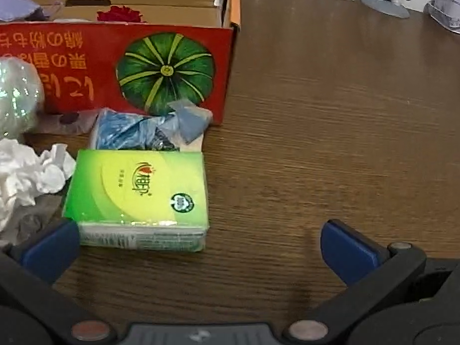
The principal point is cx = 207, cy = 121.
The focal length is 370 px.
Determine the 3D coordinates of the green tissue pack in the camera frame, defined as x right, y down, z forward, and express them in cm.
[-2.8, 3.0, 16.9]

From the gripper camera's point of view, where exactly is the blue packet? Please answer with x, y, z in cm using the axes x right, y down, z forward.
[-3.2, -0.3, 20.8]

